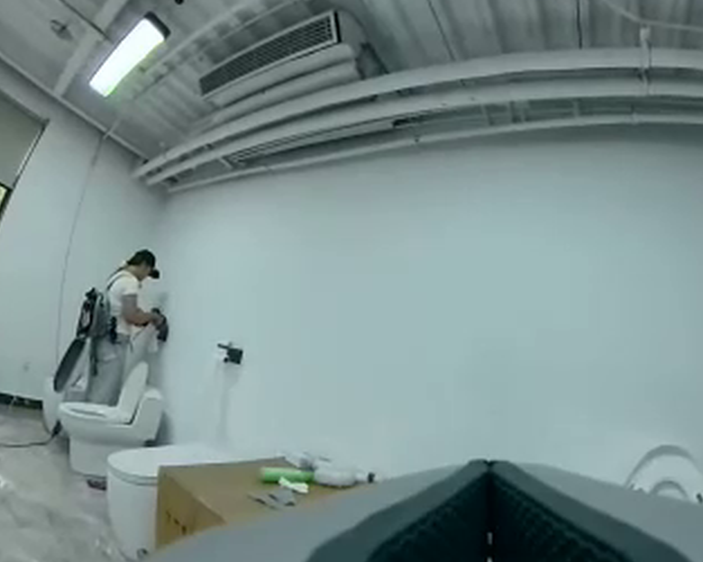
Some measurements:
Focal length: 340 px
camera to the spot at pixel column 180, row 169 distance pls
3.25 m.

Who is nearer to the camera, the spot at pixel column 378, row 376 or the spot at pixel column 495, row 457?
The spot at pixel column 495, row 457.

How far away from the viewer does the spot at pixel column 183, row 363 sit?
2.71 m.

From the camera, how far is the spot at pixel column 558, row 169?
1.43 m.

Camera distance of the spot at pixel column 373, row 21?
1.65 m.

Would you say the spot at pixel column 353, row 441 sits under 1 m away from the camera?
Nope.

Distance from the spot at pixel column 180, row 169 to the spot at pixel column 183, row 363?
1.75 m.

